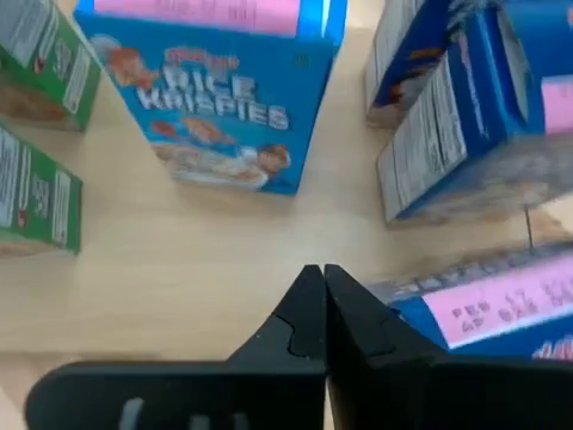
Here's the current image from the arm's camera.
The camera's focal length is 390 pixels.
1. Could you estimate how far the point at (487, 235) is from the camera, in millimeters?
215
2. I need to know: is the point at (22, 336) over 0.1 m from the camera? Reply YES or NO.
YES
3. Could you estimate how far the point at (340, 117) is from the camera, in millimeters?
227
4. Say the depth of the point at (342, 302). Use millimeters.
80
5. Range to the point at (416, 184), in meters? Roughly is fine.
0.16
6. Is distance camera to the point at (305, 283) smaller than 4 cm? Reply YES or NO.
NO
